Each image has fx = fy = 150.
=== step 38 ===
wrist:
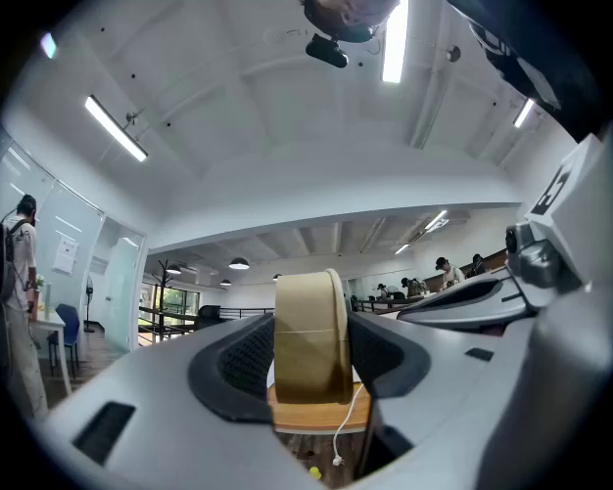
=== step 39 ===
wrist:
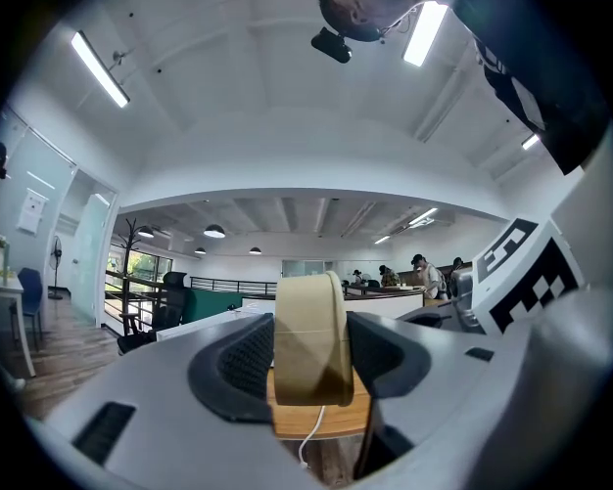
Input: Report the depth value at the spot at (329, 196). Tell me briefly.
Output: Looks like 1.72 metres.
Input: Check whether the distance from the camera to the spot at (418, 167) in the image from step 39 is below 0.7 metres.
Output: No.
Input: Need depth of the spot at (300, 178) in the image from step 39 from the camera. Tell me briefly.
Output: Depth: 1.60 metres.
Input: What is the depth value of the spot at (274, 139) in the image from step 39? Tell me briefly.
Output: Approximately 1.75 metres.
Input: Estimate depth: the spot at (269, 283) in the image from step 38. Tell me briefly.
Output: It's about 6.37 metres away.
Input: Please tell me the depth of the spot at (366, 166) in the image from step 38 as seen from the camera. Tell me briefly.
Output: It's roughly 1.97 metres from the lens.
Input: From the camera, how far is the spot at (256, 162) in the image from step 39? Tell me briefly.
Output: 1.66 metres or so.
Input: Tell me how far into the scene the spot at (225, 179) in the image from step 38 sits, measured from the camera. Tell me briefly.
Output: Somewhere near 2.34 metres.
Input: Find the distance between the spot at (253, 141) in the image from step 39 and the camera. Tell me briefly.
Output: Depth: 1.75 metres.
